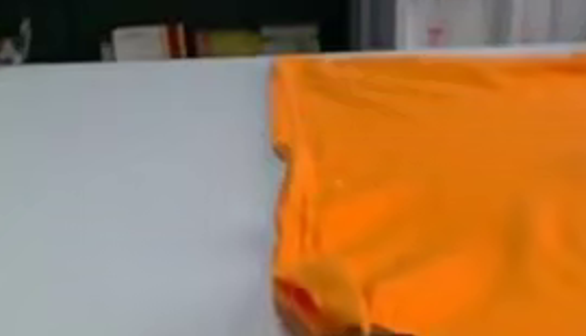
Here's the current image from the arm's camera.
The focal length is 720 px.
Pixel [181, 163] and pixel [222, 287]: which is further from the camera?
In this photo, of pixel [181, 163] and pixel [222, 287], the more distant one is pixel [181, 163].
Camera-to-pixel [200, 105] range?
The z-distance from the camera to pixel [200, 105] is 55.3 cm.
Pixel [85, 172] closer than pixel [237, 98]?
Yes
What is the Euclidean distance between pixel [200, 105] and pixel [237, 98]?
Between pixel [200, 105] and pixel [237, 98], the distance is 2.9 cm.
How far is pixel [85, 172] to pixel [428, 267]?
As the crow flies, pixel [85, 172] to pixel [428, 267] is 23.1 cm.
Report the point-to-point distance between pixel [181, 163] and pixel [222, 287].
The actual distance between pixel [181, 163] and pixel [222, 287] is close to 14.4 cm.
